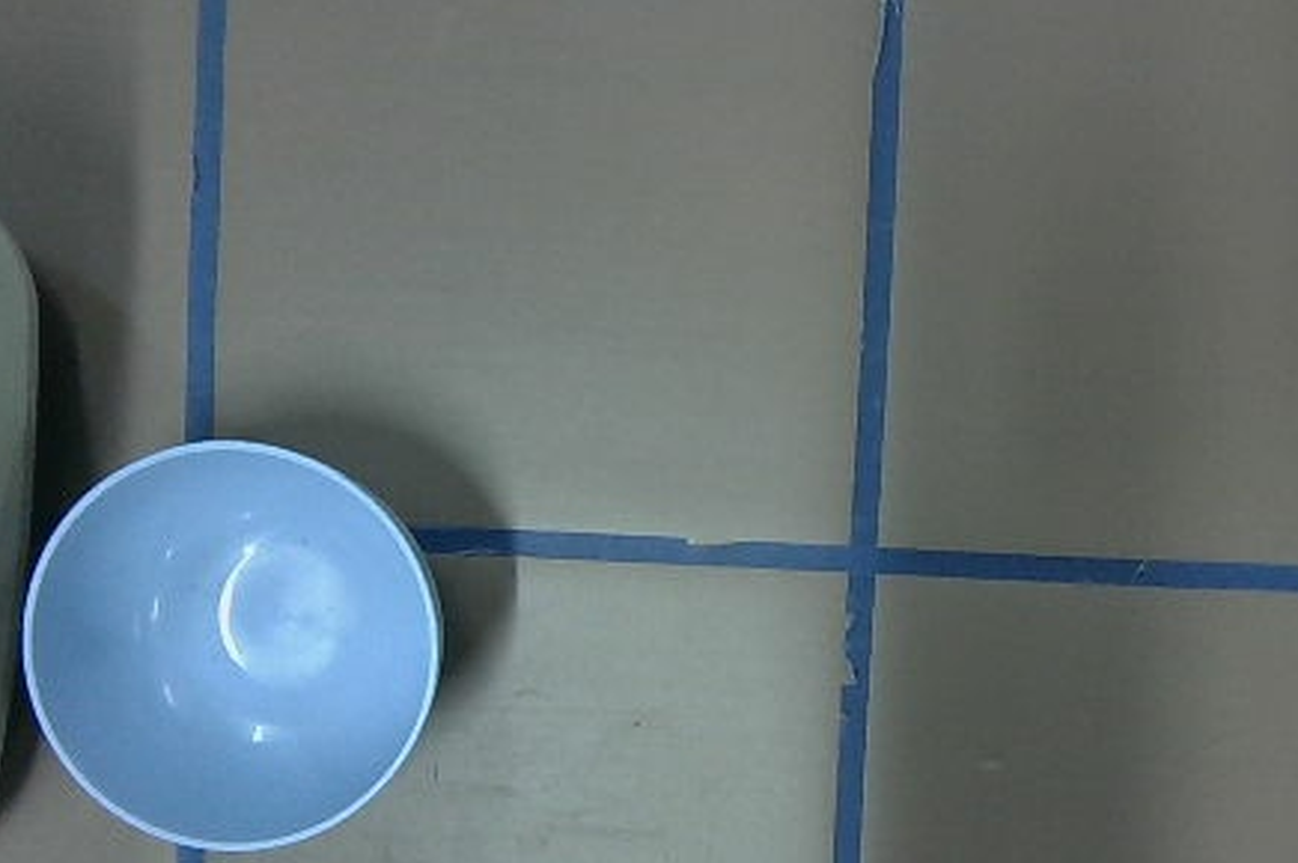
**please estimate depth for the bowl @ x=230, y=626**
503 millimeters or so.

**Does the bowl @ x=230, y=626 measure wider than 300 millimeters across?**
No.

